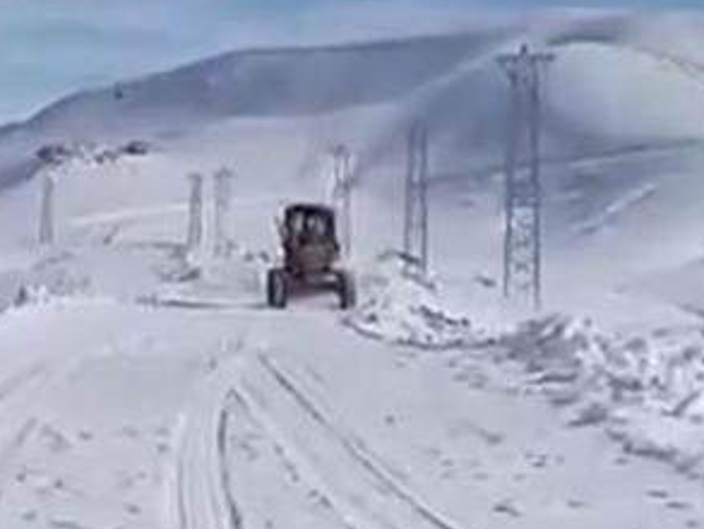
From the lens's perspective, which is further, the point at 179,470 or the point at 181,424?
the point at 181,424

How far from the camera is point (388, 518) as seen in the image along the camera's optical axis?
19.2 metres

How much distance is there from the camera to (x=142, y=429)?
26.8m

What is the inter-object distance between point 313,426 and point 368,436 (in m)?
1.26

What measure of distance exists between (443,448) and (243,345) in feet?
68.5

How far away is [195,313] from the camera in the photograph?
209 feet

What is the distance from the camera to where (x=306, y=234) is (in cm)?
7538

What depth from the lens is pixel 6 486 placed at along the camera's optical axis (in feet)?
68.5

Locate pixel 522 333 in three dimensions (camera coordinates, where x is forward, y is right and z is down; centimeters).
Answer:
(4538, 230, 92)

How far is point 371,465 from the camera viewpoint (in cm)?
2323

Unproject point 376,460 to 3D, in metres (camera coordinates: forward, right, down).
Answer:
(23.72, 0.17, 1.38)

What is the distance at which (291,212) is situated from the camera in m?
78.4

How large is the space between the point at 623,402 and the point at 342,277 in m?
45.1

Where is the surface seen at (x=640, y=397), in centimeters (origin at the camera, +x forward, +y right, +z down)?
(2948, 252, 117)

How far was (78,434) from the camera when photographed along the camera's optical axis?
26.0 meters

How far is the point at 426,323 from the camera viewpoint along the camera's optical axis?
61.5 metres

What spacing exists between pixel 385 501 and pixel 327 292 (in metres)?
53.1

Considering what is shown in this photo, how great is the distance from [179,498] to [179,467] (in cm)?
255

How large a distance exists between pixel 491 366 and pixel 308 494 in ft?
58.1
